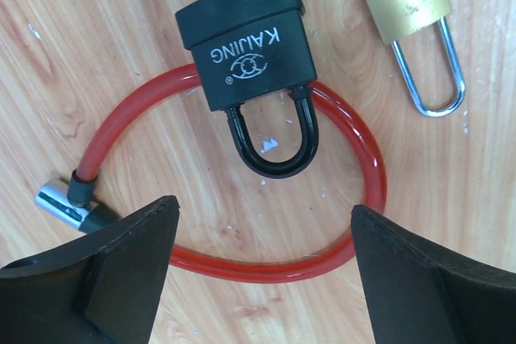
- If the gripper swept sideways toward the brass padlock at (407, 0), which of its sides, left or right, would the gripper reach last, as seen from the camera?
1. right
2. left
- 1
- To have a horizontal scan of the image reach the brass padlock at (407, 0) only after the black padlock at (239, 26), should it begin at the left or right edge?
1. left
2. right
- 1
